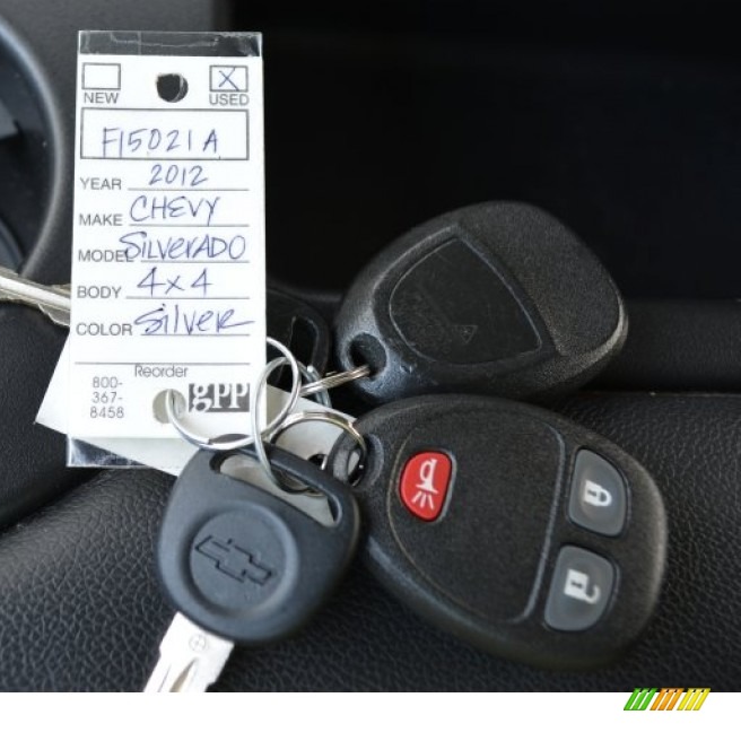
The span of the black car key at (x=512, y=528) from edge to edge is 4.0 cm.
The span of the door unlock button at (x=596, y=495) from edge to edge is 0.9 cm.
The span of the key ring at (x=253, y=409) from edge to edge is 2.2 cm.
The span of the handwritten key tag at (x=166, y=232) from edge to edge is 3.4 cm.
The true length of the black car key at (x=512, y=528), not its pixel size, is 5.7 cm.
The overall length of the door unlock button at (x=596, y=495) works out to 1.5 cm.
